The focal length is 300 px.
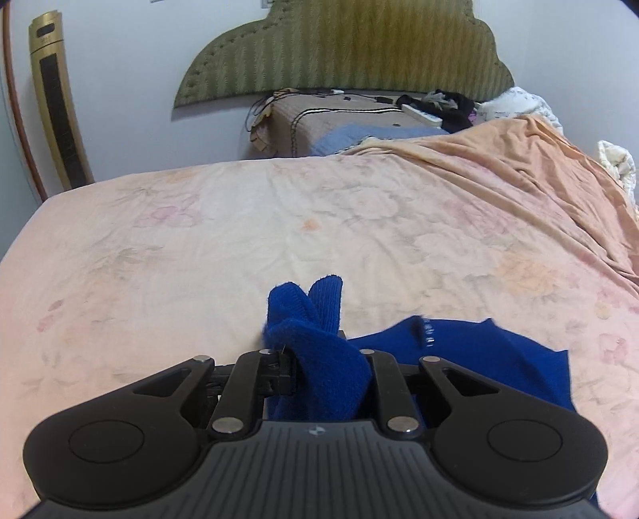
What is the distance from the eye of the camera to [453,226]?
1.364 feet

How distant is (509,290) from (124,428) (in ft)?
1.295

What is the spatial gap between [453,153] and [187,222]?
536mm

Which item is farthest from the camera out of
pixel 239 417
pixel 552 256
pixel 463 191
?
pixel 463 191

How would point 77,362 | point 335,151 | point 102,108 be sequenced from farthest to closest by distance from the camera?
1. point 102,108
2. point 335,151
3. point 77,362

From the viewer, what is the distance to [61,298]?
273 mm

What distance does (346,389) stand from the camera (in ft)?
0.266

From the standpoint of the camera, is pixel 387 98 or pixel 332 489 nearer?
pixel 332 489

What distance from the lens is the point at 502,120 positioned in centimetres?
59.9

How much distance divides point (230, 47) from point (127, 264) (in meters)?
1.044

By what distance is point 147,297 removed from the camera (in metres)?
0.291

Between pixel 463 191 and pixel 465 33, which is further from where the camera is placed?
pixel 465 33

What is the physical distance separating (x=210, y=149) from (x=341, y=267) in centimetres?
112.7

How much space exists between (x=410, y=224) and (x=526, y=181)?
331 mm

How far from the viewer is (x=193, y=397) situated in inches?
2.70

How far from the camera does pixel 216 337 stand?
10.48 inches

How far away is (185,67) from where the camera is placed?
910 mm

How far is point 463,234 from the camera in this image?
403mm

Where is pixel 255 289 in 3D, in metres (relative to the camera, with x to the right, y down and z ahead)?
(-0.066, 0.024, 0.311)

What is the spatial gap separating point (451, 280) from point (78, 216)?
590 mm

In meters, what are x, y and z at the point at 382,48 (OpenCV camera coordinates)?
(0.305, -1.033, 1.112)

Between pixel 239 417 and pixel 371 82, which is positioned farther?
pixel 371 82

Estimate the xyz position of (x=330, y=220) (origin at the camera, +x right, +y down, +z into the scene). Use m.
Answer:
(0.017, -0.063, 0.405)
